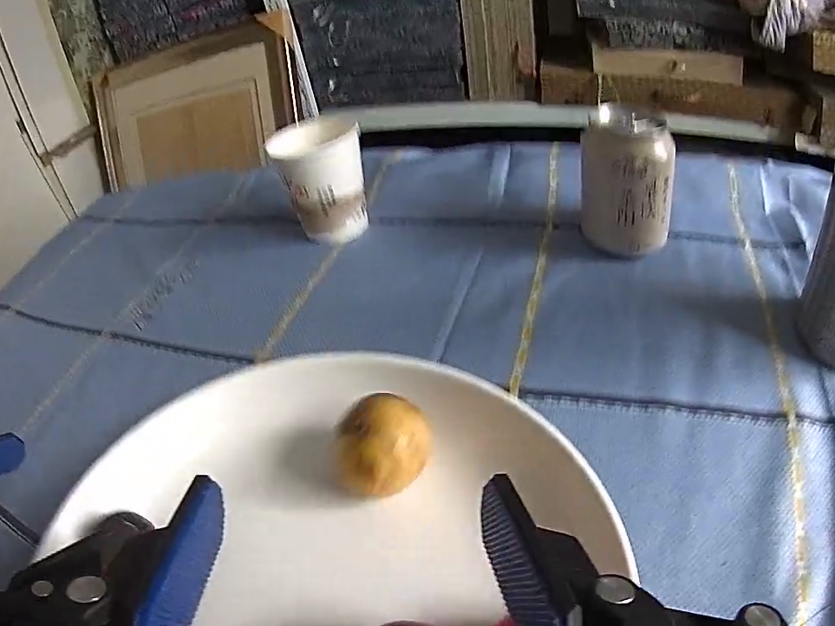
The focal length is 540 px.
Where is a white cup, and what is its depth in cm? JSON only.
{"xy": [315, 156], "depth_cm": 36.2}
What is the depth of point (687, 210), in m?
0.35
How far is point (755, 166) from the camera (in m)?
0.34
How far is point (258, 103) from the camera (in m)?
1.16
